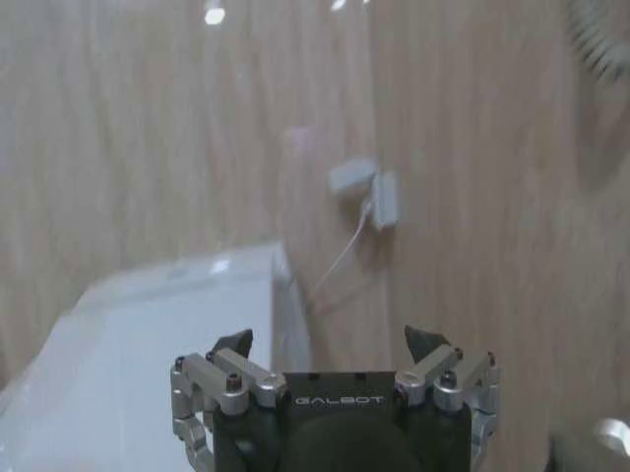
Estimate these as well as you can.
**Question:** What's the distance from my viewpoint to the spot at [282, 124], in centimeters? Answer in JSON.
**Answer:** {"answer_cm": 78.7}

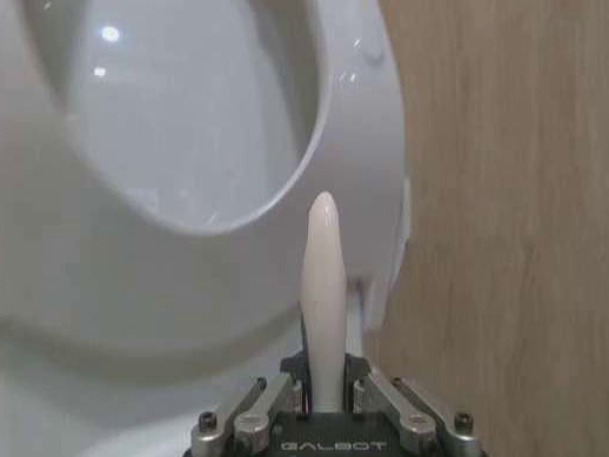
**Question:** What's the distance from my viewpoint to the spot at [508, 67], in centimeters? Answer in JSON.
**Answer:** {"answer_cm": 57.5}

